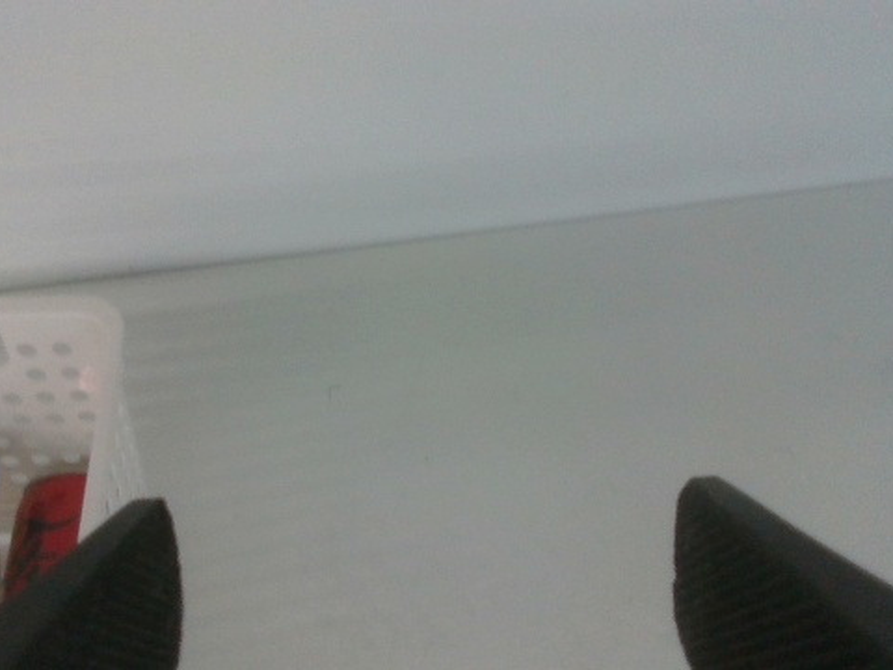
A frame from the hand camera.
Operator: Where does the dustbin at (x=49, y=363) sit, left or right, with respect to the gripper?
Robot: Left.
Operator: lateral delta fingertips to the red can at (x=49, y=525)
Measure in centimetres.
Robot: Left 17.2 centimetres.
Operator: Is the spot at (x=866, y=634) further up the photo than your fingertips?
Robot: No.
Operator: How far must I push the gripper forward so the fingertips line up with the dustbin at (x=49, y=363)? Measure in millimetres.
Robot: 253 millimetres.
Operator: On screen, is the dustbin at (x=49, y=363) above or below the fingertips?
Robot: Above.
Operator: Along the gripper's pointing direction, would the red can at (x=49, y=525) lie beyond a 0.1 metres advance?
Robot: Yes.
